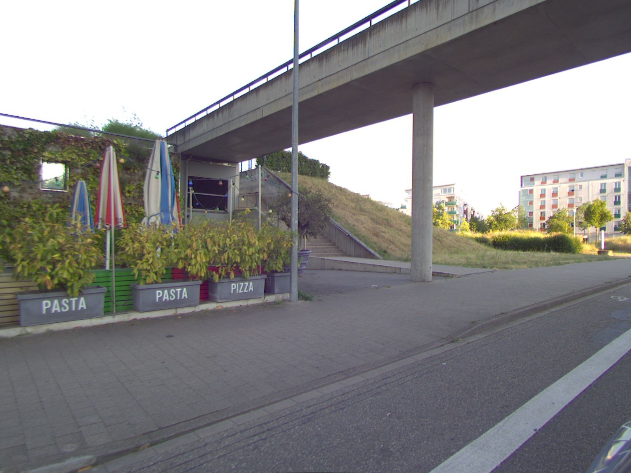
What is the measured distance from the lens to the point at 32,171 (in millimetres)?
16461

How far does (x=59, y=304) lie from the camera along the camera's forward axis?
540 cm

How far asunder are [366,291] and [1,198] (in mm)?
15625

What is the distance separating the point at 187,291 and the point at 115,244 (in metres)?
1.32

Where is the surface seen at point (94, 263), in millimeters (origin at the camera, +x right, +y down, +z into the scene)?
(-3238, 375, 5781)

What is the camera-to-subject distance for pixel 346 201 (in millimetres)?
26496

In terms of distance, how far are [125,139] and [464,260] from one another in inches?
733

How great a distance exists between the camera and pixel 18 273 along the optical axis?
5.57 m

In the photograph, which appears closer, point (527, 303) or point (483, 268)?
point (527, 303)

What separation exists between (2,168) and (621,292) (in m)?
21.5

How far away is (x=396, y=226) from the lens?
2624cm

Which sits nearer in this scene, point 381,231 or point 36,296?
point 36,296

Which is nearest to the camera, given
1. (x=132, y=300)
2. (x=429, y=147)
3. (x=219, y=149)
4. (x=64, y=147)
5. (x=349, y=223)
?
(x=132, y=300)

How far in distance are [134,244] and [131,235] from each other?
17 cm

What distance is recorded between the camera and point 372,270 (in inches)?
573

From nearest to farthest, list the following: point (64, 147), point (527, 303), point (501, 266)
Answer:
point (527, 303) < point (501, 266) < point (64, 147)

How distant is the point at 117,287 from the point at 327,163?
2546 cm

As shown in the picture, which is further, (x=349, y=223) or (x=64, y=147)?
(x=349, y=223)

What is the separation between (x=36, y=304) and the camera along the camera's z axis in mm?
5268

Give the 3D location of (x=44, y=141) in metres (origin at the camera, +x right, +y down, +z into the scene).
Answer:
(-11.49, -3.88, 16.70)

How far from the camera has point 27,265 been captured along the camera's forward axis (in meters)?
5.33

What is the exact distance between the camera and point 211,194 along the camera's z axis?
72.5 ft

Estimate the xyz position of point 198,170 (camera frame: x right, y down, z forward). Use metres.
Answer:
(-6.35, -3.47, 21.43)
